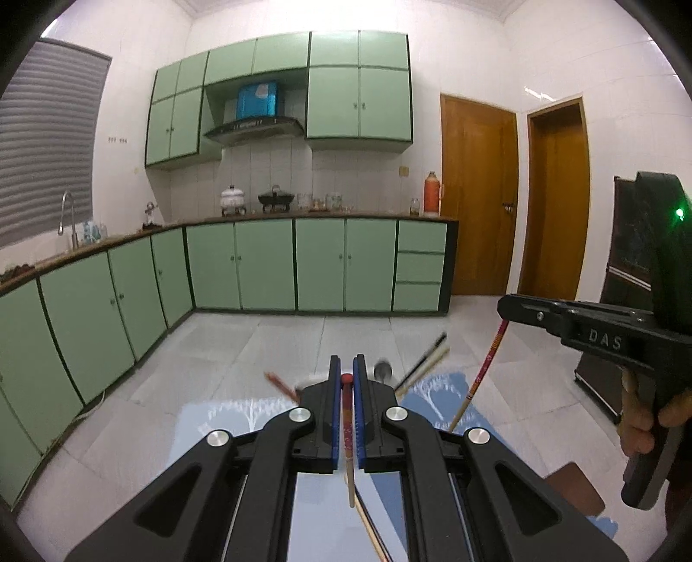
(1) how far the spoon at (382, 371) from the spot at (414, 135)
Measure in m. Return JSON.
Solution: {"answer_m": 2.34}
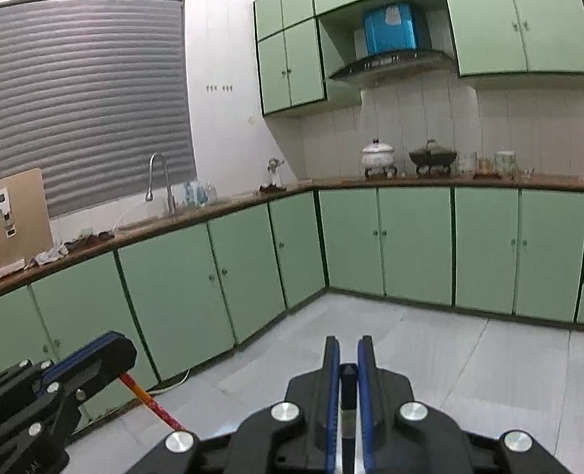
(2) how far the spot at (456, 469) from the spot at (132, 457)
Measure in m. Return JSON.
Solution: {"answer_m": 1.51}
